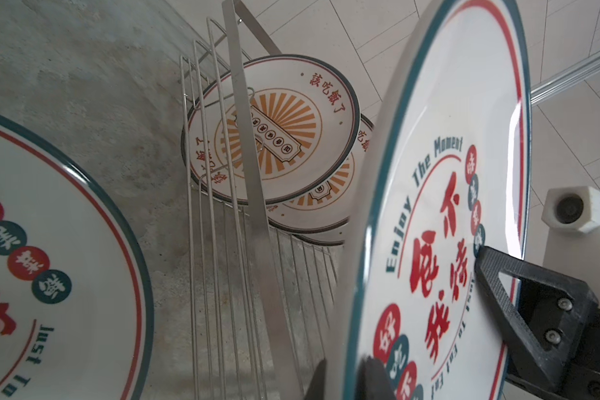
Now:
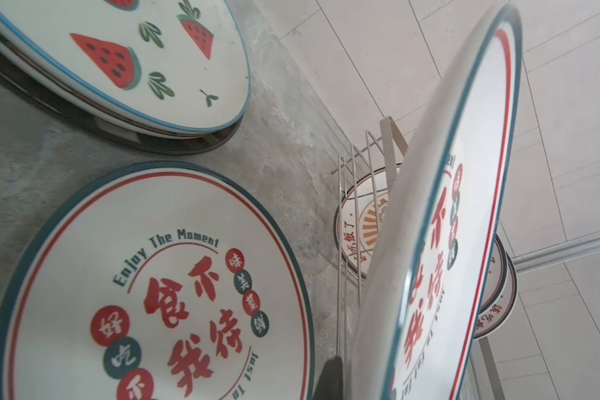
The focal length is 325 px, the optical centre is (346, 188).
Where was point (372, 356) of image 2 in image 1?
moved
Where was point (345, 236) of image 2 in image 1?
[198, 155]
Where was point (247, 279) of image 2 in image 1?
[14, 233]
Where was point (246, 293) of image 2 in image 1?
[14, 251]
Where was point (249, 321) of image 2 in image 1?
[27, 288]
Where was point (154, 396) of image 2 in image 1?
out of view
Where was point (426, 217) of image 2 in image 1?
moved
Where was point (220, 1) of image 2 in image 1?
out of view
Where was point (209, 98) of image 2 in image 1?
out of view
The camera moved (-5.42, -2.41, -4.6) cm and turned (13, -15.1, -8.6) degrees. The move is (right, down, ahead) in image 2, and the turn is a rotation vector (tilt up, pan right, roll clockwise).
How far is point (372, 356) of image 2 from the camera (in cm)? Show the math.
Same point in image 1: it moved, so can't triangulate
Depth ≈ 6.5 cm
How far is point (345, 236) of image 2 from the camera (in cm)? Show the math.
Same point in image 1: (198, 155)
Lens distortion: small
With the camera's turn undone = (198, 155) rotated by (-13, 15.1, 8.6) degrees = (293, 215)
Parallax in x = 293 − 345 = -52 px
Pixels from centre = 293 − 346 = -53 px
Depth = (focal length × move right − pixels from centre × move ahead) ÷ parallax = (325 × (-5.42) − (-53) × (-4.6)) ÷ (-52) = (-1761.5 − 243.8) ÷ (-52) = -2005.3 ÷ (-52) = 38.6 cm
